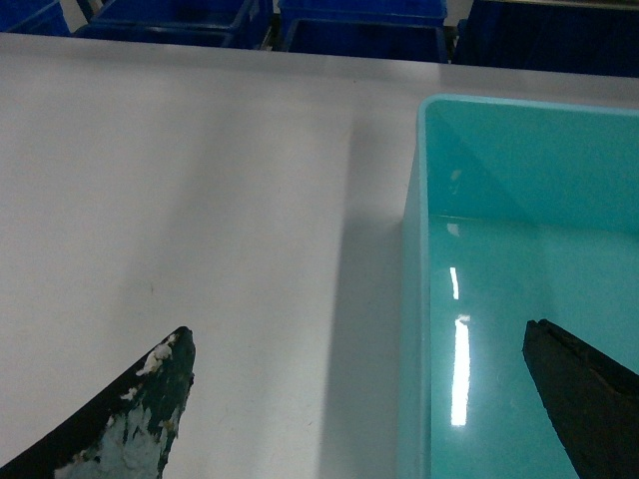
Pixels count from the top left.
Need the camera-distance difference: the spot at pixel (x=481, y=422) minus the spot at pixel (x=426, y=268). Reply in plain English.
The spot at pixel (x=481, y=422) is more remote from the camera than the spot at pixel (x=426, y=268) by 0.065 m.

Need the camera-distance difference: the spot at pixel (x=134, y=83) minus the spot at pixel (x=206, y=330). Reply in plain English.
The spot at pixel (x=134, y=83) is more remote from the camera than the spot at pixel (x=206, y=330) by 0.125 m.

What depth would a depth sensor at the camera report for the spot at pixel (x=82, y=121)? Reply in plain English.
Measured from the camera, the spot at pixel (x=82, y=121) is 0.344 m away.

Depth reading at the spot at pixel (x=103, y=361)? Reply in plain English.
From where the picture was taken, the spot at pixel (x=103, y=361) is about 0.236 m away.

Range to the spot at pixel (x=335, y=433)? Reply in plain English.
Seen from the camera, the spot at pixel (x=335, y=433) lies at a depth of 0.216 m.

